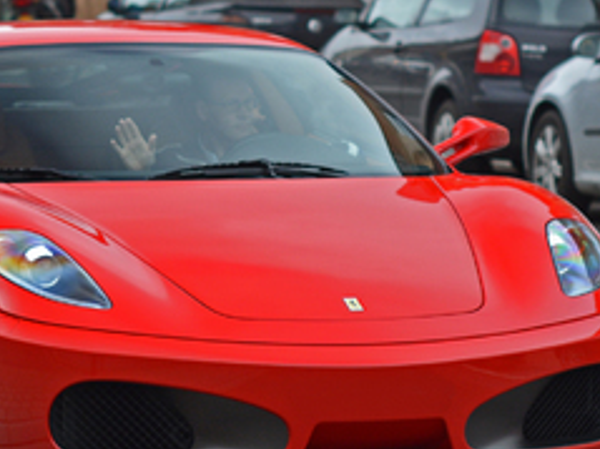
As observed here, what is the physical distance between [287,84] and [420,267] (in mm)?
1231

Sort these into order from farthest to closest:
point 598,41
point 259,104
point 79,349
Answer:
point 598,41 → point 259,104 → point 79,349

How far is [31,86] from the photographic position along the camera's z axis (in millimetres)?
6988

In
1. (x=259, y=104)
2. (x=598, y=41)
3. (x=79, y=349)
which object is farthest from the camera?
(x=598, y=41)

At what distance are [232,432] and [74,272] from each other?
1.85 feet

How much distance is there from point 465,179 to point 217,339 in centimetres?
145

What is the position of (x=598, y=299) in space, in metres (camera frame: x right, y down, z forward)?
(0.77, 0.20, 6.32)

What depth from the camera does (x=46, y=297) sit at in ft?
19.3

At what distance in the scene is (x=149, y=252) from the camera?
605 centimetres

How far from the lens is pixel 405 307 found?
603cm

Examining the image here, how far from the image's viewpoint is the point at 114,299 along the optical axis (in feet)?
19.2

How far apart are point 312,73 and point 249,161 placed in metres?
0.66

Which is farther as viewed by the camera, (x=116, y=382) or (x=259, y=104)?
(x=259, y=104)

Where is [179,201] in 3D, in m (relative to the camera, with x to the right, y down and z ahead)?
(-0.32, -0.06, 6.41)

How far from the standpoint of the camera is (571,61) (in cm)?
1526

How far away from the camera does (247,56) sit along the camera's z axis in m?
7.34

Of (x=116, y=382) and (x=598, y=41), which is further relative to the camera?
(x=598, y=41)

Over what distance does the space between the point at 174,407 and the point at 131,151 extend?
3.92 feet

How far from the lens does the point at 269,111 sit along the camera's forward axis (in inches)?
280

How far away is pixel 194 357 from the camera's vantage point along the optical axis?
574cm

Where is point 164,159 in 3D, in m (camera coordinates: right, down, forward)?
(-0.38, -0.18, 6.78)

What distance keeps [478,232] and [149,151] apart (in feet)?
3.24

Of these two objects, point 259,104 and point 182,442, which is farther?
point 259,104
